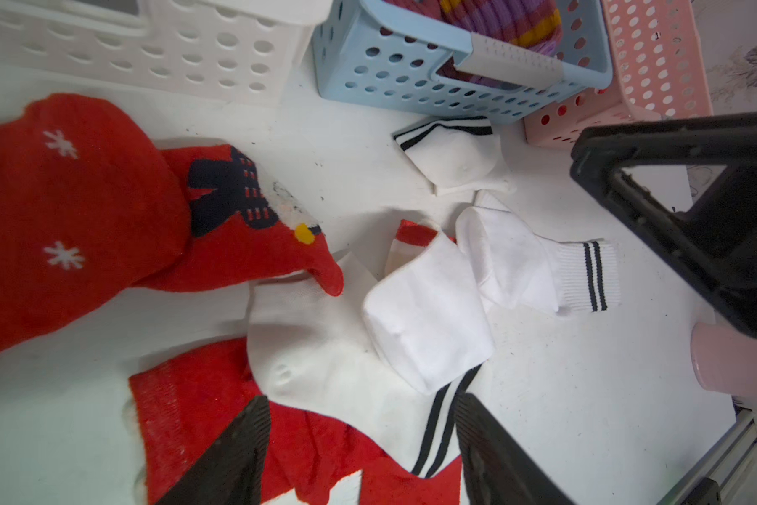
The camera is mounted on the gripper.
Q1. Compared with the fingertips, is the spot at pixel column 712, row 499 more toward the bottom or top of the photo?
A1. bottom

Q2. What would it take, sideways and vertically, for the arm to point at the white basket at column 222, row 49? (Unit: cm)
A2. 6.3cm left / 10.5cm up

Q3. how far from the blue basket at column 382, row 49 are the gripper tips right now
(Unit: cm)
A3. 15.8cm

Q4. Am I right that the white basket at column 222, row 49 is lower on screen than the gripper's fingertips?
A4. no

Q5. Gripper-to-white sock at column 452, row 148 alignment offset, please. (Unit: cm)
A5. 6.3cm right / 5.7cm up

